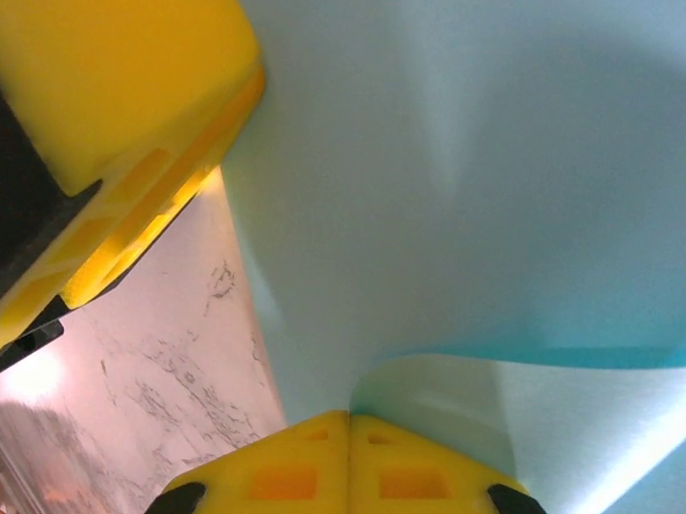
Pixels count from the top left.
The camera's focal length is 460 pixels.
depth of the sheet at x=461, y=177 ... 6.8cm
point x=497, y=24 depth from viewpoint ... 5.9cm
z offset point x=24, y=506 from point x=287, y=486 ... 40.6cm
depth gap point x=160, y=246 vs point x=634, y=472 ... 7.7cm
